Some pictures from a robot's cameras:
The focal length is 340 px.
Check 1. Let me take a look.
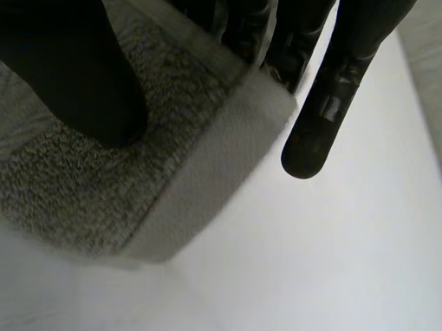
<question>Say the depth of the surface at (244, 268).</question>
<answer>7.6 in, roughly.</answer>
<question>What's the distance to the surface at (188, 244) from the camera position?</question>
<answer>I'd estimate 6.6 in.</answer>
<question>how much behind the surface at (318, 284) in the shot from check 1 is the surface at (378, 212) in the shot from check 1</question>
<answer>It's 3.7 in deeper.</answer>
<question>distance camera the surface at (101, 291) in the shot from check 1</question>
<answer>That's 5.4 in.</answer>
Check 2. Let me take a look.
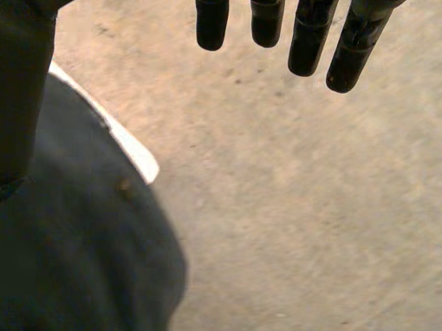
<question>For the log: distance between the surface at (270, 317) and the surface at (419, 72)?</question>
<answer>About 21.9 in apart.</answer>
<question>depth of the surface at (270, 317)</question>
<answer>The camera is 29.2 in from the surface at (270, 317).</answer>
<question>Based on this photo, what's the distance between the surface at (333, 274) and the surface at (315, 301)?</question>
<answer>approx 2.9 in</answer>
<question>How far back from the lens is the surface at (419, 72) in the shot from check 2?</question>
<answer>The surface at (419, 72) in the shot from check 2 sits about 23.2 in away.</answer>
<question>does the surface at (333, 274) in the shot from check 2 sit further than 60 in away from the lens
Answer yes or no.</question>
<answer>no</answer>
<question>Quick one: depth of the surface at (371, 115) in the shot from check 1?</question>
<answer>15.1 in.</answer>
